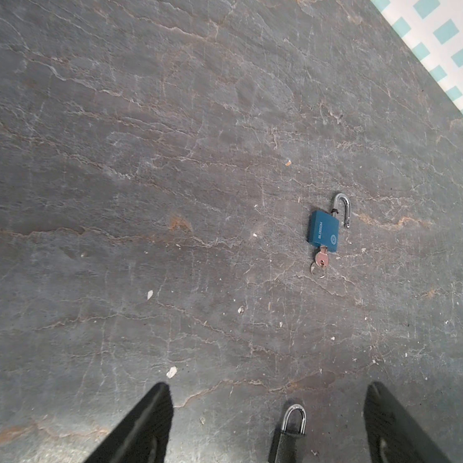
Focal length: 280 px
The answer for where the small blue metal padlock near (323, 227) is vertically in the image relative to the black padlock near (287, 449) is up.
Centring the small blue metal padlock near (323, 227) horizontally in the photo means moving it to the left.
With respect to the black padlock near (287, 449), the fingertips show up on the left side of the frame.
